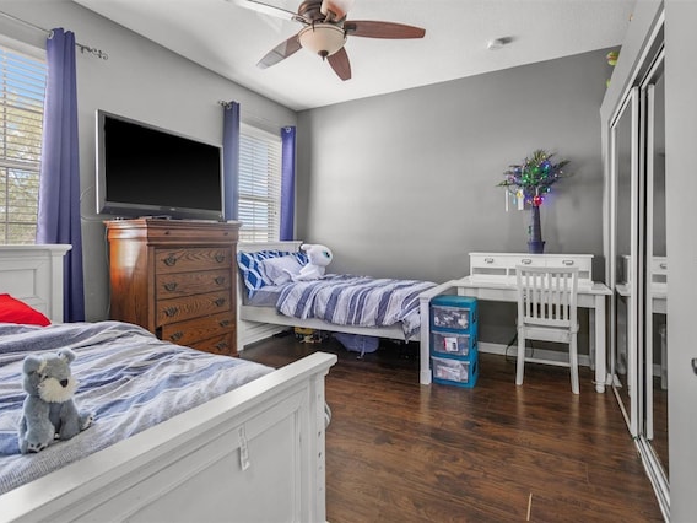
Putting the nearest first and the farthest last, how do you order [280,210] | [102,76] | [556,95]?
[102,76] → [556,95] → [280,210]

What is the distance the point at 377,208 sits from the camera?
4.40 metres

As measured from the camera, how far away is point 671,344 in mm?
1146

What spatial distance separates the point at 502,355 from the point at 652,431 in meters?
1.82

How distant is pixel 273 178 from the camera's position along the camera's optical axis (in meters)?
4.62

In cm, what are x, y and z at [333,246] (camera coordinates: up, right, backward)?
(18, -18, -467)

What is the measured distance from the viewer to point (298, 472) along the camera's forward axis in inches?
44.4

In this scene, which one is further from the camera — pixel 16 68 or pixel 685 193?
pixel 16 68

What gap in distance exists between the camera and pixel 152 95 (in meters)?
3.17

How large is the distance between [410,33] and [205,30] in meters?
1.74

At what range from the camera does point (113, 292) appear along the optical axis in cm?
272

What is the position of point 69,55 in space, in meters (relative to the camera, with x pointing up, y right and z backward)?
(1.29, -1.75, -2.50)

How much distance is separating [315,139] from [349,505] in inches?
157

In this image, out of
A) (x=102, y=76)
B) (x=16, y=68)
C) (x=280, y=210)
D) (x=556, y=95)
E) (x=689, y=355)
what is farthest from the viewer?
(x=280, y=210)

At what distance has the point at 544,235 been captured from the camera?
359cm

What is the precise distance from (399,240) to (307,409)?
3271 mm

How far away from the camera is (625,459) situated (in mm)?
1892

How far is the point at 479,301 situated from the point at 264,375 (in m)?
3.13

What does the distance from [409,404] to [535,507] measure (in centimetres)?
105

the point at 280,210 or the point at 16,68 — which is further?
the point at 280,210

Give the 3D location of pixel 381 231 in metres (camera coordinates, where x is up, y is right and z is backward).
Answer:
(0.33, 0.36, -4.39)

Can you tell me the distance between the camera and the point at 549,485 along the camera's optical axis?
5.58 ft

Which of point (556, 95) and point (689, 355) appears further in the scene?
point (556, 95)
